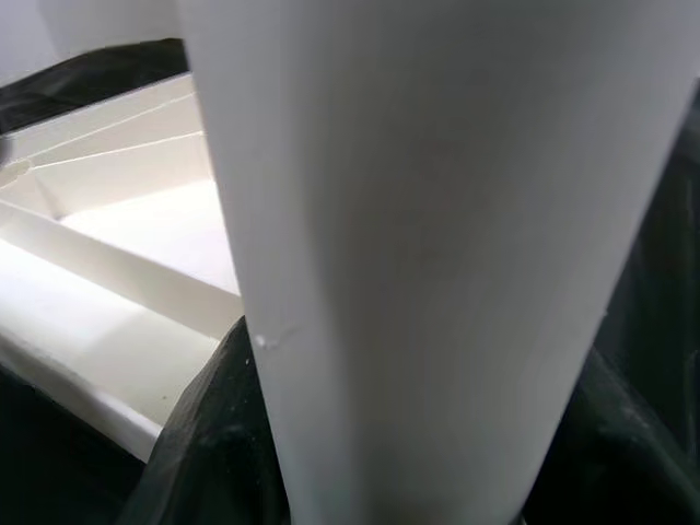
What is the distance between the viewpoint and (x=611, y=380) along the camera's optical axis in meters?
0.061

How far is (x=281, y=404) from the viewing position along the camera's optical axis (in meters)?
0.061

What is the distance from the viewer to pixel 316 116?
5.2cm

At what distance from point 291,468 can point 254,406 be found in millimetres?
11

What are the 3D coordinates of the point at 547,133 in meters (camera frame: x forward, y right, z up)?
(0.049, 0.022, 0.014)

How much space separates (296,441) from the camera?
0.061 metres

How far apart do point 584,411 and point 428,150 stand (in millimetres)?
40

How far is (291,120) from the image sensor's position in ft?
0.178

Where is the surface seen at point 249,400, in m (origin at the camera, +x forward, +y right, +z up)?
(0.060, -0.014, -0.019)

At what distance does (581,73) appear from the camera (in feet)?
0.155

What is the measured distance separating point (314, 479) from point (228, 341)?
24 mm

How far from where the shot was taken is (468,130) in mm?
49

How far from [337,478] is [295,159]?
0.043 meters

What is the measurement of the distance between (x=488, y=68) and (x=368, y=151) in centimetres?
1.5

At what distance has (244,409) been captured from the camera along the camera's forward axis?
59mm

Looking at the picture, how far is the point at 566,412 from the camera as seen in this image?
0.059 meters

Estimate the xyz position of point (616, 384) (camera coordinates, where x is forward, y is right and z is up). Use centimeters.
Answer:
(6.0, 3.7, -1.7)

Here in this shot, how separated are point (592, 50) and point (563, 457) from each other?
50 mm
